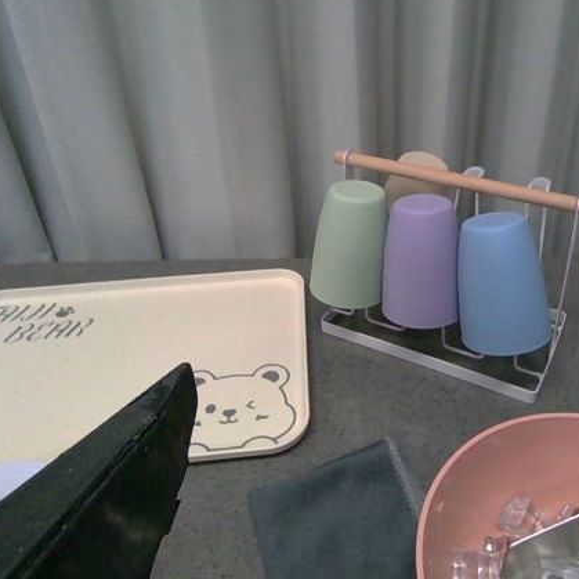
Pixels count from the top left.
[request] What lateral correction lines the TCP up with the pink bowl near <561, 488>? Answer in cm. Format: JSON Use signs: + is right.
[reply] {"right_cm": 11.8}
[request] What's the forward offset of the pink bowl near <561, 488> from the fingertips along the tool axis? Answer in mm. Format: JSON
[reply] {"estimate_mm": 157}
